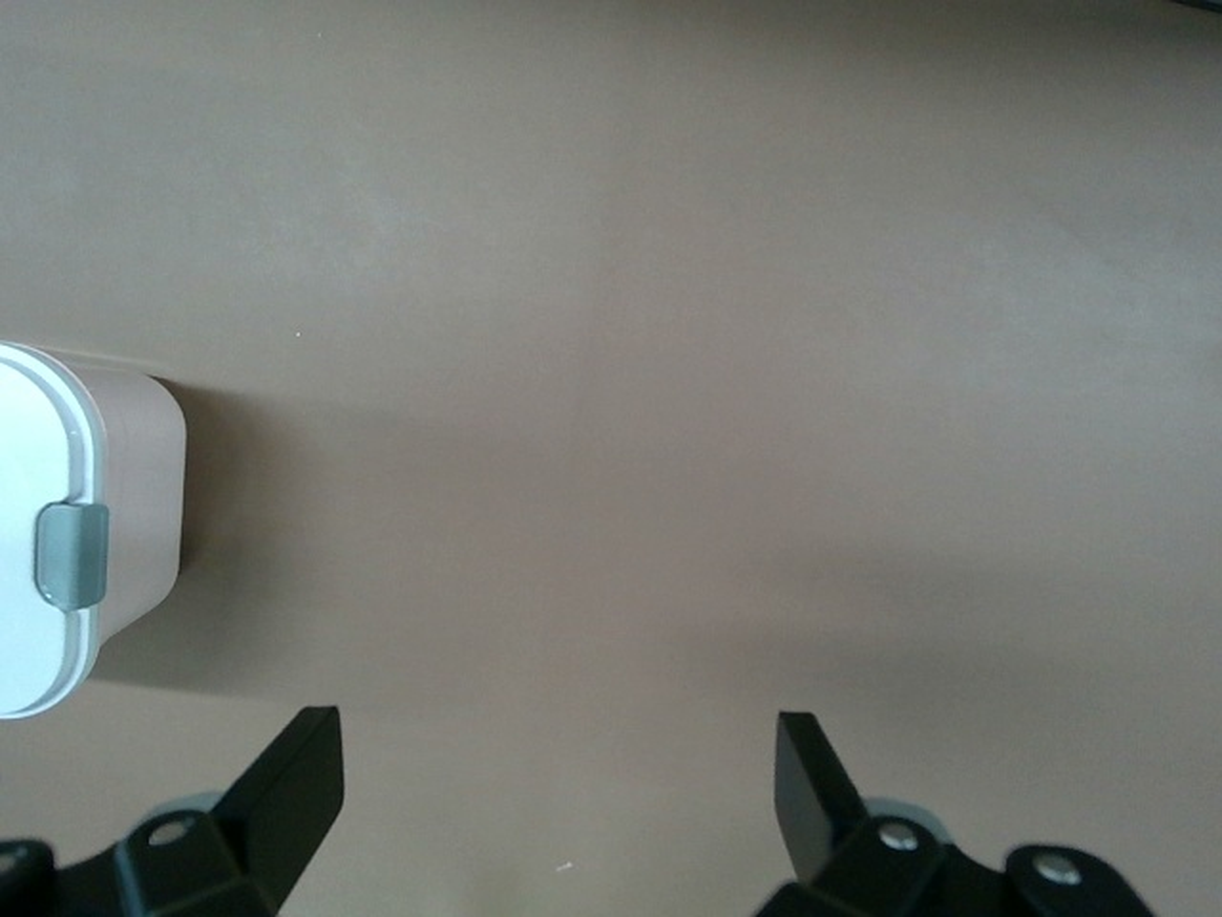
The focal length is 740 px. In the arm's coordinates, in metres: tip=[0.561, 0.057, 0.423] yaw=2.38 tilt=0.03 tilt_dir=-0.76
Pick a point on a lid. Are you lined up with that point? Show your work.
Lid: pixel (52, 440)
Going straight down, the gripper lands at: (613, 474)
Error right in the picture ≈ -0.326 m
Error up in the picture ≈ 0.042 m
Picture right, in the arm's axes = (cos(yaw), sin(yaw)) = (cos(2.38), sin(2.38)) = (-0.724, 0.690)
Picture up, in the arm's axes = (-sin(yaw), cos(yaw)) = (-0.690, -0.724)
Move = error right × picture right + error up × picture up = -0.326 × (-0.724, 0.690) + 0.042 × (-0.690, -0.724) = (0.207, -0.255) m
Goal = tip + move = (0.561, 0.057) + (0.207, -0.255) = (0.768, -0.198) m
Length of the move = √(0.207² + (-0.255)²) = 0.328 m
Lined up (within 0.02 m)? 0.328 ≥ 0.02, so no
